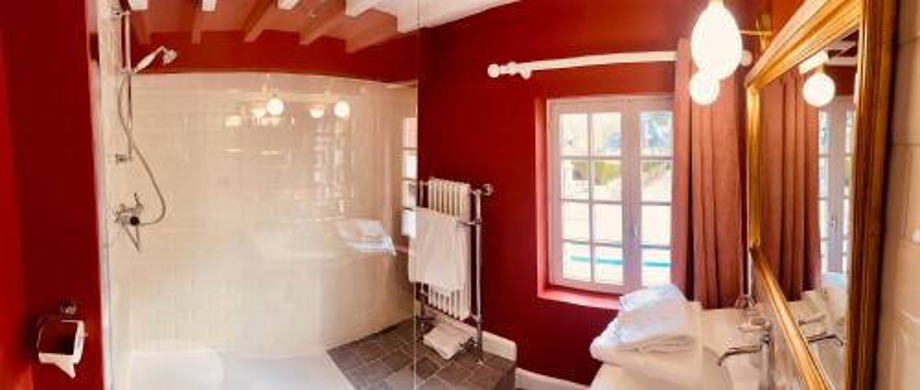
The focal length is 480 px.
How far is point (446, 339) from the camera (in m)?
2.775
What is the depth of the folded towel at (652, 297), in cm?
182.1
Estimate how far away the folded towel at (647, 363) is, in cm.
155.8
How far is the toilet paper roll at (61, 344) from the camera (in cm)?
113.3
